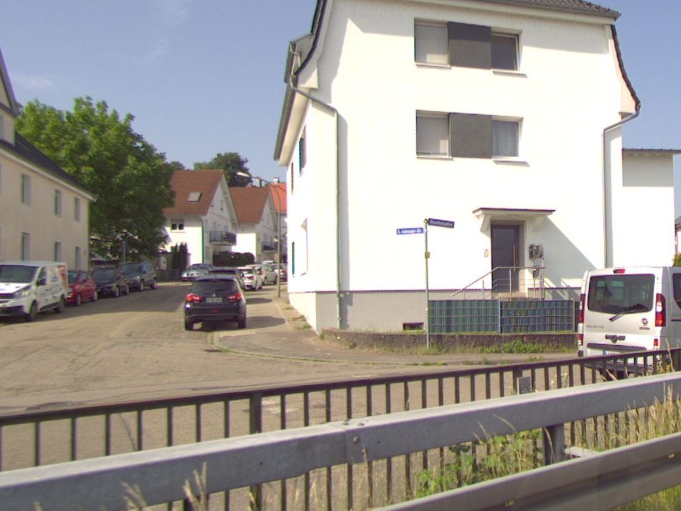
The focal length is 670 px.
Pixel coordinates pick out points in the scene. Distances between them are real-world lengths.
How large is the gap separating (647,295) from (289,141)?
19.5 m

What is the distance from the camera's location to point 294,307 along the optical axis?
1115 inches

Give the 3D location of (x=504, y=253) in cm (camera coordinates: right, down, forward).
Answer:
(592, -7, 2341)

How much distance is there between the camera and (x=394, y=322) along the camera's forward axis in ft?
66.0

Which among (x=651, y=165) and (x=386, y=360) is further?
(x=651, y=165)

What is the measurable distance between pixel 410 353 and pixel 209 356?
4.61 meters

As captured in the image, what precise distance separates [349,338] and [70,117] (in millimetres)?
46056

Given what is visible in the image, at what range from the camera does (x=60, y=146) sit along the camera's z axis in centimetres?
5402

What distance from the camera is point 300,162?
80.8 ft

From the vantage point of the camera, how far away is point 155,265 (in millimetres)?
57565

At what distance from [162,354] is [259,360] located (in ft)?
7.53

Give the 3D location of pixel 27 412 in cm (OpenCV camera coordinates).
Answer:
(-429, 212, 1012)

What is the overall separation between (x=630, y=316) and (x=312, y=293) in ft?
40.0

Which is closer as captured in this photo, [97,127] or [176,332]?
[176,332]

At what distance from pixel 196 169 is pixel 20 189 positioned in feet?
145

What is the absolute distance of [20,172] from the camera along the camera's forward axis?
34.5 meters

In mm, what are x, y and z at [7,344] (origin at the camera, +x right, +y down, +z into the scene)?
(-8235, 2180, 18351)

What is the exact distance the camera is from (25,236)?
1391 inches

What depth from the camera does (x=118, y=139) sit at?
184 feet

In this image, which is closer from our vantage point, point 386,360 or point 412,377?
point 412,377

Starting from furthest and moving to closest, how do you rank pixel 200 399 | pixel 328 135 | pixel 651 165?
pixel 651 165 > pixel 328 135 > pixel 200 399

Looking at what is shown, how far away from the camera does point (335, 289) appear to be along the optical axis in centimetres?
1993

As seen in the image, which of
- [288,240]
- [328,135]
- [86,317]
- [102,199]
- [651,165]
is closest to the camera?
[328,135]
